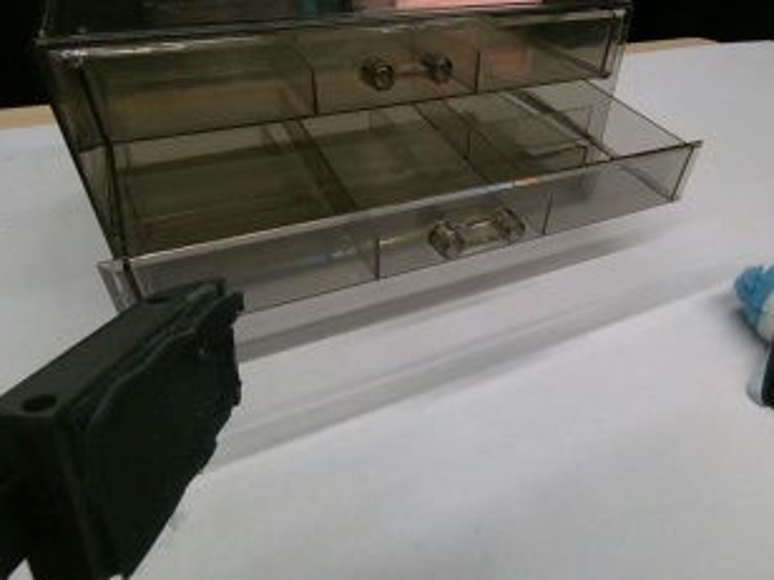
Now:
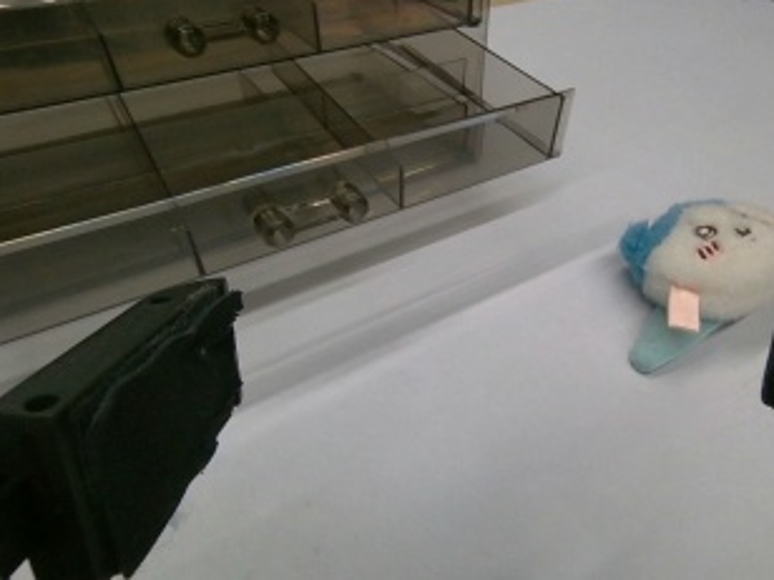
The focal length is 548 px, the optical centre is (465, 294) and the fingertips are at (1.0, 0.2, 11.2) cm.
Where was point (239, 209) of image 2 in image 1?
[416, 224]
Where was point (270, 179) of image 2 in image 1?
[450, 199]
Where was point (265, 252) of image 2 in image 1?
[432, 262]
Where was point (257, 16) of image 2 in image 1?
[437, 59]
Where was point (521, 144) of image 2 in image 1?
[643, 187]
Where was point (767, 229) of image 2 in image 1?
out of view
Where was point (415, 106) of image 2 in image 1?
[534, 147]
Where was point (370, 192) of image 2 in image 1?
[522, 218]
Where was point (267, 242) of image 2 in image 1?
[440, 253]
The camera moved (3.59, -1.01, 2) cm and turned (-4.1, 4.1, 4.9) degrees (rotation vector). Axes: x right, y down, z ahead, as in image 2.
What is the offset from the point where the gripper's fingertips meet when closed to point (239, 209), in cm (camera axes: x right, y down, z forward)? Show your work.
In image 1: (416, 224)
Lens distortion: small
Without the rotation = (416, 224) rotated by (4.1, -4.1, -4.9) degrees = (368, 189)
Disparity in x = 368 − 239 = 129 px
Pixels from centre = 368 − 465 = -97 px
Depth = (focal length × move right − pixels from centre × move ahead) ÷ disparity = (548 × 3.59 − (-97) × 2) ÷ 129 = (1967.32 − (-194)) ÷ 129 = 2161.32 ÷ 129 = 16.8 cm
Right of the camera = (x − centre x) × depth ÷ focal length = (239 − 465) × 16.8 ÷ 548 = -6.9 cm
Down from the camera = (y − centre y) × depth ÷ focal length = (209 − 294) × 16.8 ÷ 548 = -2.6 cm
Offset = (right, down, depth) − fingertips = (-6.9, -2.6, 16.8) − (1.0, 0.2, 11.2) = (-7.9, -2.8, 5.6) cm
Between the fingers? no
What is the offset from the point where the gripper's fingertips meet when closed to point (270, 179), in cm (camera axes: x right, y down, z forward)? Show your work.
In image 1: (450, 199)
Lens distortion: small
Without the rotation = (450, 199) rotated by (4.1, -4.1, -4.9) degrees = (400, 161)
Disparity in x = 400 − 270 = 130 px
Pixels from centre = 400 − 465 = -65 px
Depth = (focal length × move right − pixels from centre × move ahead) ÷ disparity = (548 × 3.59 − (-65) × 2) ÷ 130 = (1967.32 − (-130)) ÷ 130 = 2097.32 ÷ 130 = 16.1 cm
Right of the camera = (x − centre x) × depth ÷ focal length = (270 − 465) × 16.1 ÷ 548 = -5.7 cm
Down from the camera = (y − centre y) × depth ÷ focal length = (179 − 294) × 16.1 ÷ 548 = -3.4 cm
Offset = (right, down, depth) − fingertips = (-5.7, -3.4, 16.1) − (1.0, 0.2, 11.2) = (-6.7, -3.6, 4.9) cm
Between the fingers? no
